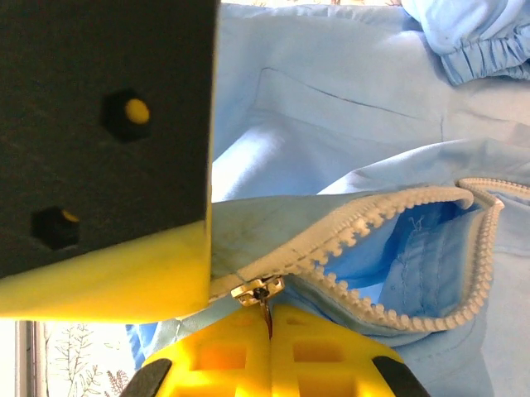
In this wrist-cam shot, is the gathered cuff near (484, 50) right of the fingers?
Yes.
Robot, how far up or down in your own frame do you need to shift to line up with the small metal slider near (258, 289)?
Up 16 mm.
How much more must the gripper move forward for its fingers to be level with the gathered cuff near (484, 50)?
226 mm.
In the wrist camera, up or down from the end effector centerline, how far is the gathered cuff near (484, 50)?
Up 71 mm.
Which side of the fingers is the small metal slider near (258, 289) on, and how far over?
Left 3 mm.
